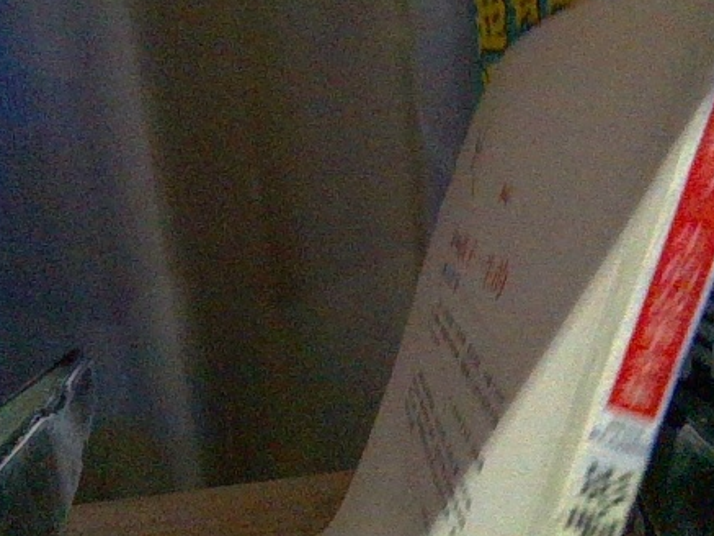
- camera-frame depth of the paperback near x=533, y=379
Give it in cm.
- 10.9 cm
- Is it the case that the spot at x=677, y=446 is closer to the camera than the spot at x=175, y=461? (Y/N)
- Y
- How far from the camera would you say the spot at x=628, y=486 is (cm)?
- 9.3 cm
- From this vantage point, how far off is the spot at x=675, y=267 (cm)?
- 8.5 cm
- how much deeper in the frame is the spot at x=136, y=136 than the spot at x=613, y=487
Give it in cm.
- 29.2 cm
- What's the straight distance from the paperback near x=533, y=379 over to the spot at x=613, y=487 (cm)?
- 2.1 cm
